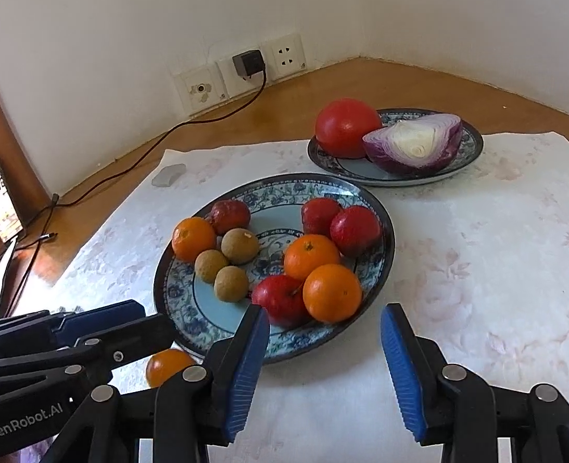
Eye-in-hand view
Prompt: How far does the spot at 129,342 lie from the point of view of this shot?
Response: The depth is 13.0 cm.

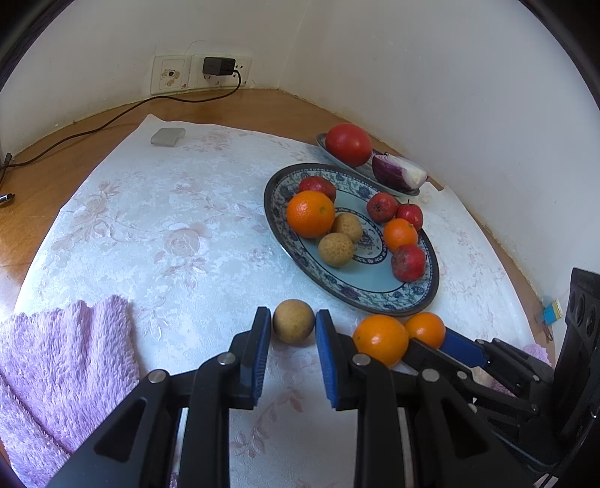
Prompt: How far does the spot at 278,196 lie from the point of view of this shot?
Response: The depth is 18.4 cm.

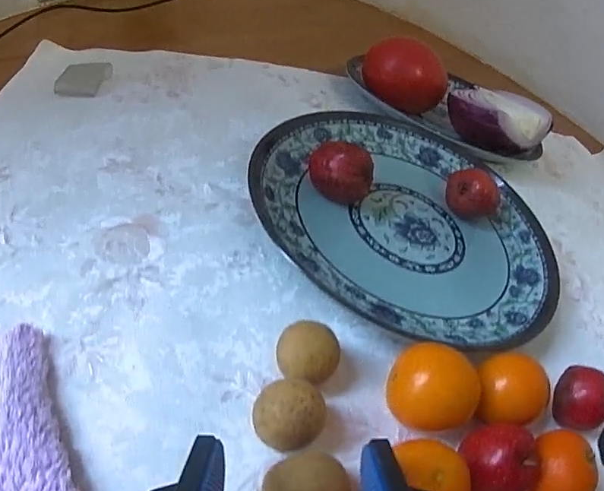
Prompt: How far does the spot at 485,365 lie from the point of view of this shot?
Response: The depth is 17.1 cm.

